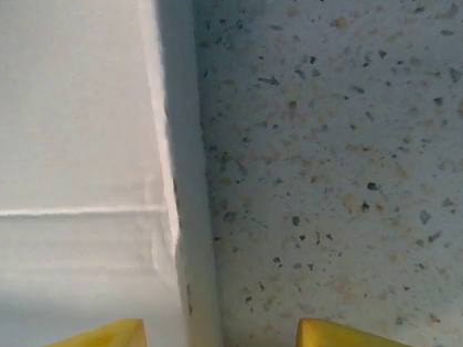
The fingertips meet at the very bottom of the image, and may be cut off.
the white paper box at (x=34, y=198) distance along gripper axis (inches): 2
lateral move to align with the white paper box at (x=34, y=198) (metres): 0.06 left
